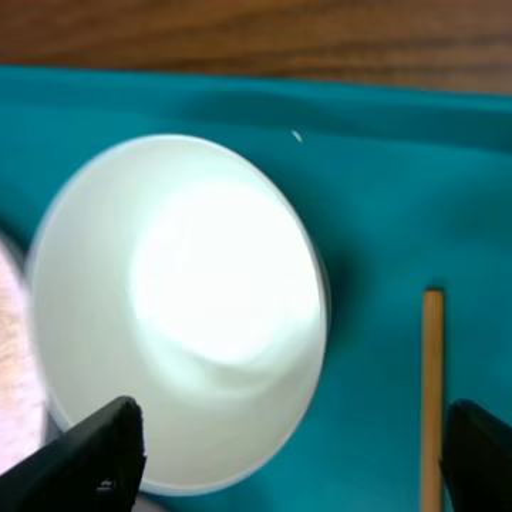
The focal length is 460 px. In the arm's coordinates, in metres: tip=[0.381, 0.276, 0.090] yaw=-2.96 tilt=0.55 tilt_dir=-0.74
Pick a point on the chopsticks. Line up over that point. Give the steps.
Chopsticks: pixel (431, 398)
Where the gripper would land: (373, 344)
Gap right in the image ≈ 0.022 m
Gap up in the image ≈ -0.018 m
Image right, in the arm's axes = (cos(yaw), sin(yaw)) = (cos(-2.96), sin(-2.96)) = (-0.984, -0.181)
Image up, in the arm's axes = (-sin(yaw), cos(yaw)) = (0.181, -0.984)
Move = gap right · image right + gap up · image up = 0.022 · (-0.984, -0.181) + (-0.018) · (0.181, -0.984) = (-0.025, 0.014) m
Target = tip + move = (0.381, 0.276) + (-0.025, 0.014) = (0.356, 0.290) m
Length of the move = √((-0.025)² + 0.014²) = 0.029 m
Lined up before moving (within 0.02 m)? 0.029 ≥ 0.02, so no
